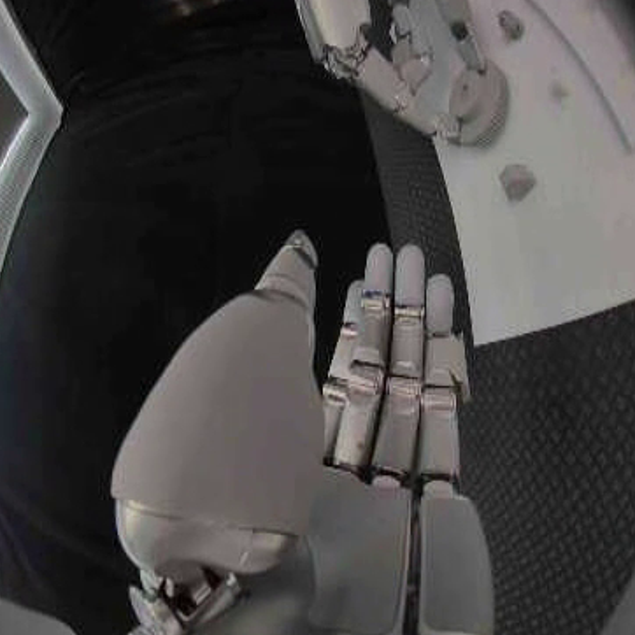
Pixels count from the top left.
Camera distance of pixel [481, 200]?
15.9 cm
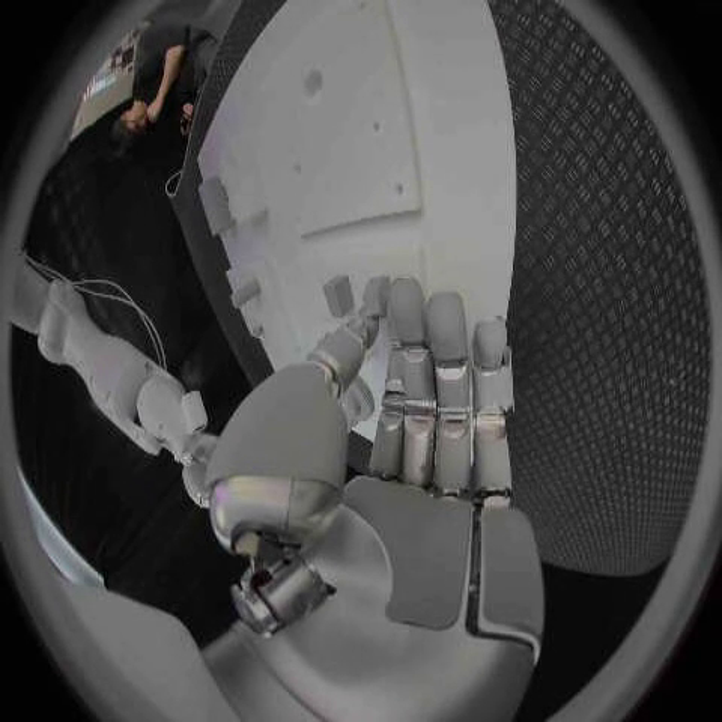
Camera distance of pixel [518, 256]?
8.5 cm
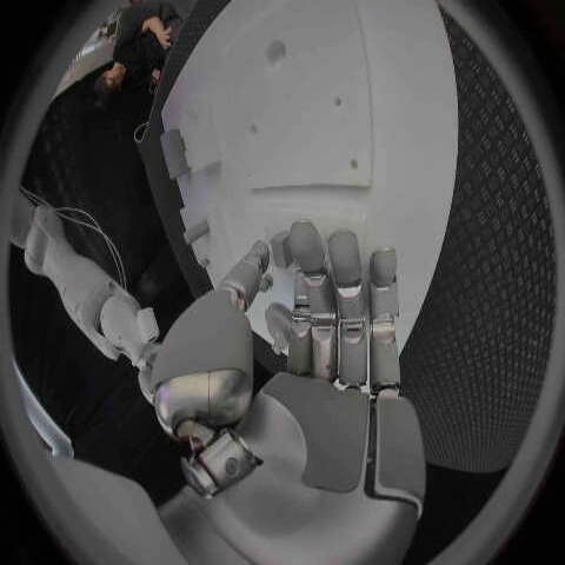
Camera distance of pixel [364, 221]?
9.3 cm
